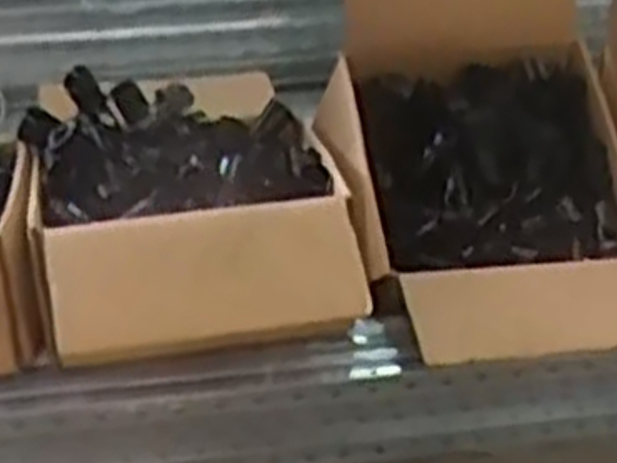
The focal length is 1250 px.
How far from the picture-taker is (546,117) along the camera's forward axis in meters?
1.327

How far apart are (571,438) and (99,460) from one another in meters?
0.468

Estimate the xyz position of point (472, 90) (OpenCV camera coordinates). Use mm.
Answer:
(180, -154, 1373)

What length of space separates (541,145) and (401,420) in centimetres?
31.9

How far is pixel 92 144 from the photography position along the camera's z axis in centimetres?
123.7

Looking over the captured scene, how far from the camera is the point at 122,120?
1341 mm

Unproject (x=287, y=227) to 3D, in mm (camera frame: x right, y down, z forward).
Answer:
(-17, -3, 1073)

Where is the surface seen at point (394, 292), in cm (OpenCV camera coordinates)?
(8.0, 5.7, 117.1)

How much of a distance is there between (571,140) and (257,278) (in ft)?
1.376

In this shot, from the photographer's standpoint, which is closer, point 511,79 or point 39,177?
point 39,177

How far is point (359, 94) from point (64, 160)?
0.306 metres

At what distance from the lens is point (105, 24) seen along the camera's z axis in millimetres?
1613

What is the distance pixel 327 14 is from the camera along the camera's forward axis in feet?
5.329

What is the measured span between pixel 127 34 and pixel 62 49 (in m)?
0.082

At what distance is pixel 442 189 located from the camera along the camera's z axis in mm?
1281

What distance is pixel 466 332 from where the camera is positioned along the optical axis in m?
1.126

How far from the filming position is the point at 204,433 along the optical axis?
1195 mm

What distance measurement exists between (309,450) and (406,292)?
0.670ft

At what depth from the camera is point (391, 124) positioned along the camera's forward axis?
50.86 inches
